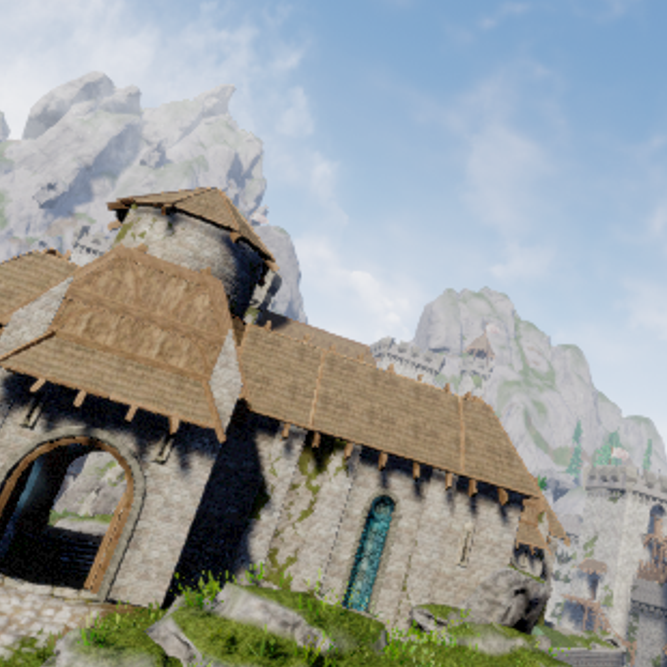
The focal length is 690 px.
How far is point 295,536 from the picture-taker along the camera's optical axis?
24.5 meters

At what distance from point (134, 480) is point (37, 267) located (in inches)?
348

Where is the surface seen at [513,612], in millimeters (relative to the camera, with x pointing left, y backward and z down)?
(-5896, -22179, 8884)

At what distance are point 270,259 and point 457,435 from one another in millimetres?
10007

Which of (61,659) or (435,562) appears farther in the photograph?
(435,562)

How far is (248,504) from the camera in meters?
24.3

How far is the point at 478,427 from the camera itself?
27532 mm

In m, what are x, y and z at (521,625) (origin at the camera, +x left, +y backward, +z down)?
(-6.33, -22.74, 9.54)

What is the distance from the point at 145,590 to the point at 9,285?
10.7 meters

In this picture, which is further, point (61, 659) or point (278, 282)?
point (278, 282)

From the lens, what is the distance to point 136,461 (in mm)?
20632

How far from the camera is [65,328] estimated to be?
21.1m

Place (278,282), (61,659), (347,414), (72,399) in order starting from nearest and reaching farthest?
(61,659)
(72,399)
(347,414)
(278,282)

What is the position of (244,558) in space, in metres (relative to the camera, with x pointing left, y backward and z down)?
(2.58, -23.81, 7.14)

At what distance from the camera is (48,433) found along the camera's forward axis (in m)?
20.3

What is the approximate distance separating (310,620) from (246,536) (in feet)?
25.7

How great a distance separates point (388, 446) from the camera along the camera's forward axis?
83.0 feet

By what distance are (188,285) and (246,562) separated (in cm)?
914

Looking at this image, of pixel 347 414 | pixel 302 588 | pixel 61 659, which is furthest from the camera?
pixel 347 414

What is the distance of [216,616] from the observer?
16474 mm

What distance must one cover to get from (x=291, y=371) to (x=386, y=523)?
648 centimetres

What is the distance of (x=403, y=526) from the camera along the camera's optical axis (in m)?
25.4

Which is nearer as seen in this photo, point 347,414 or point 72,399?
point 72,399
